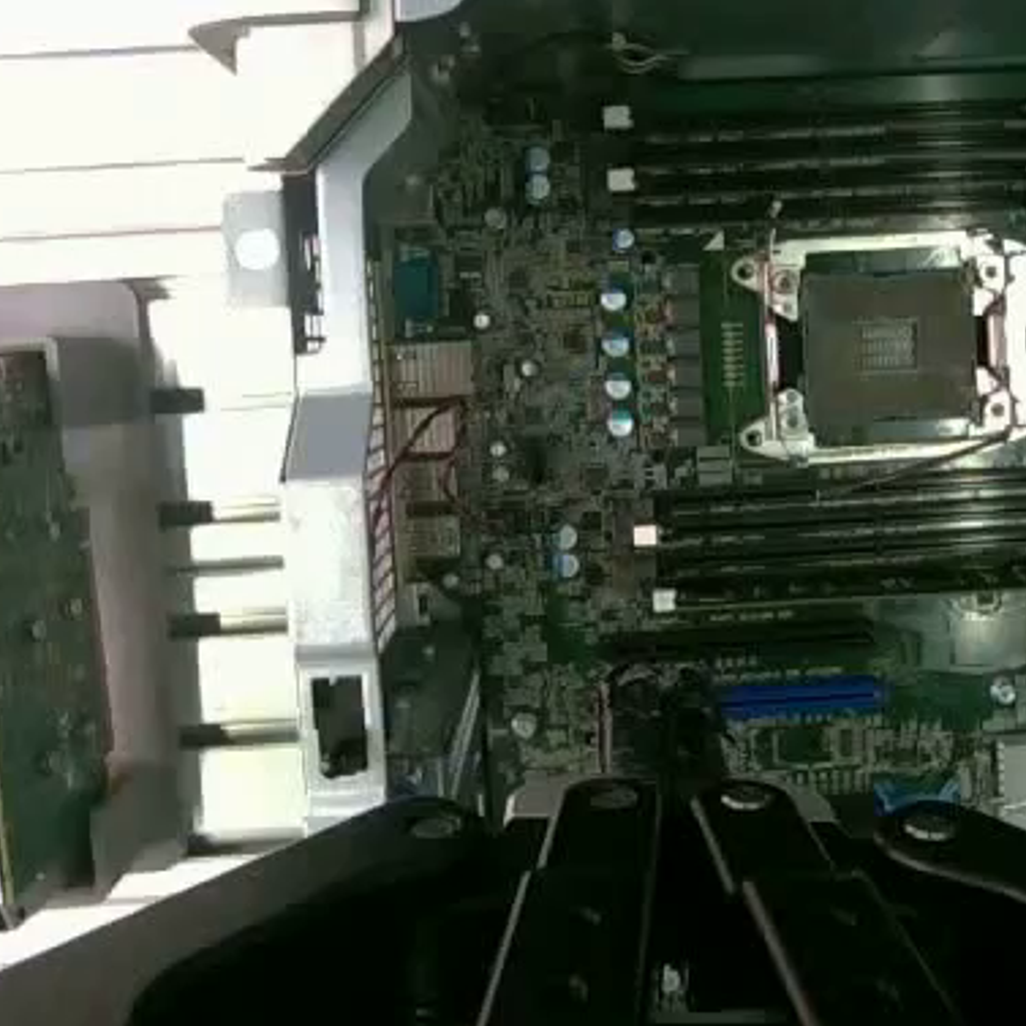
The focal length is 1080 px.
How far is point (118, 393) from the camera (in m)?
0.36
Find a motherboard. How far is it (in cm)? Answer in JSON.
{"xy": [839, 442], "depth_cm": 36.0}
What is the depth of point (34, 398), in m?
0.32
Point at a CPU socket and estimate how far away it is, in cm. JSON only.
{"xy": [899, 355], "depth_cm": 35.9}
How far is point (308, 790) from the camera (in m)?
0.21
